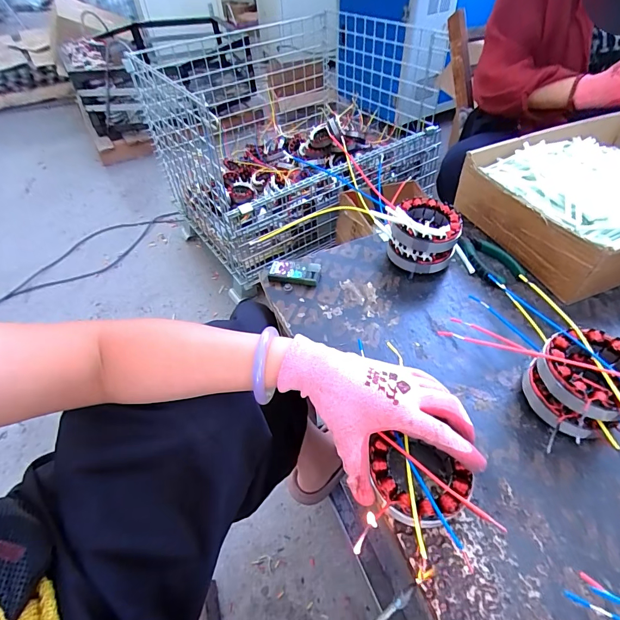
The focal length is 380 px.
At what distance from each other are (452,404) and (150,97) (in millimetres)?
1361

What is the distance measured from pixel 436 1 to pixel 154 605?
2.013m

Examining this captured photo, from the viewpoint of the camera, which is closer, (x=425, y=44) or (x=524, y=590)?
(x=524, y=590)

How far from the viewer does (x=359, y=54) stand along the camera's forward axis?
51.93 inches

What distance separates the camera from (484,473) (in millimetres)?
344

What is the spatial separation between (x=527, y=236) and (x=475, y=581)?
38.8 centimetres

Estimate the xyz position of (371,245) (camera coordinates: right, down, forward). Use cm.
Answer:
(9.0, -9.4, 55.2)

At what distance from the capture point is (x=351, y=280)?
507 mm

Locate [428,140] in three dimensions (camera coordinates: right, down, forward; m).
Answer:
(0.380, -0.545, 1.223)

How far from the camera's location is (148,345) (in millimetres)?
334

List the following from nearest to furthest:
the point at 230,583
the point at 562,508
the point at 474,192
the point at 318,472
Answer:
the point at 562,508
the point at 474,192
the point at 318,472
the point at 230,583

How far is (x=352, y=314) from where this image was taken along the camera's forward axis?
1.549 feet

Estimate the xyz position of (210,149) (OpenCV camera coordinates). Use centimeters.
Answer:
(-27.0, -43.6, 103.5)

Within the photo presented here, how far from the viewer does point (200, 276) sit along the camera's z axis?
1398 mm

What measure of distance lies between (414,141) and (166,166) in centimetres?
88.9

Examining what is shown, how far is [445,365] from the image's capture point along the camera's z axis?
422mm

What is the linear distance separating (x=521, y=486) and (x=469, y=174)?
1.317 feet

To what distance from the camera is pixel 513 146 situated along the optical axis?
547 mm

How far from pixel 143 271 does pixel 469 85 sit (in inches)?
47.81

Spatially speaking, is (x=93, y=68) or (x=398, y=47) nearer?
(x=398, y=47)

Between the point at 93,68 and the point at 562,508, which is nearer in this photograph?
the point at 562,508

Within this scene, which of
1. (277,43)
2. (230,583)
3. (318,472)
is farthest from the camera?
(277,43)

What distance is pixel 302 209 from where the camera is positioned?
1.144 metres
